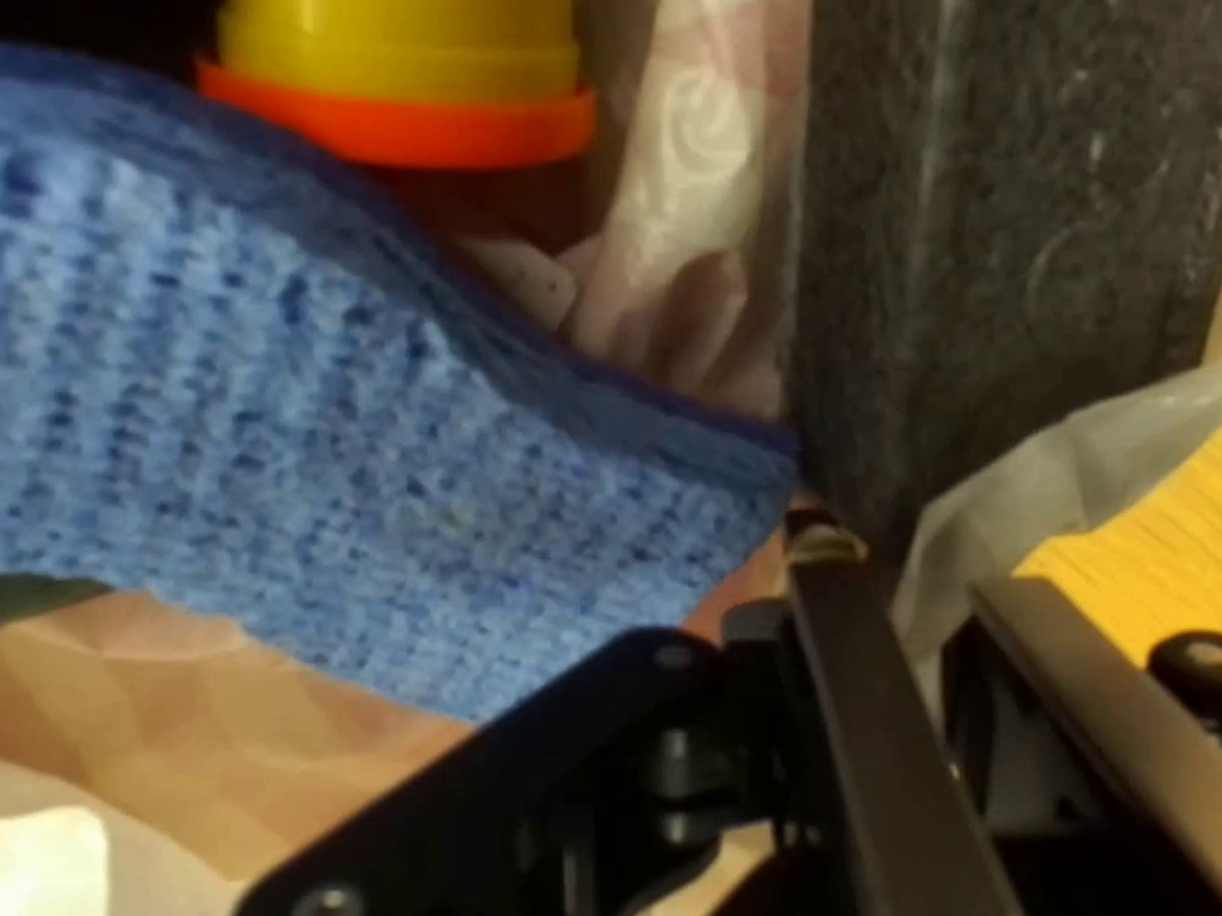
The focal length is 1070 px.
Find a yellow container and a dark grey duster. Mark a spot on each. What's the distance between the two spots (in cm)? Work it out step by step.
Yellow container: at (401, 3), depth ~ 12.0 cm
Dark grey duster: at (1031, 182), depth ~ 12.2 cm
Offset in the image plane ~ 7.3 cm
Depth offset = 12.2 - 12.0 = 0.2 cm
Distance = sqrt(offset in the image plane**2 + depth offset**2) = sqrt(7.3**2 + 0.2**2) = 7.3 cm
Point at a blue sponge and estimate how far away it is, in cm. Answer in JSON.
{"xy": [286, 385], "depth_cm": 12.0}
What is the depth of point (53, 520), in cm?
12.4
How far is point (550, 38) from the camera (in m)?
0.13
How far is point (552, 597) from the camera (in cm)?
14.7
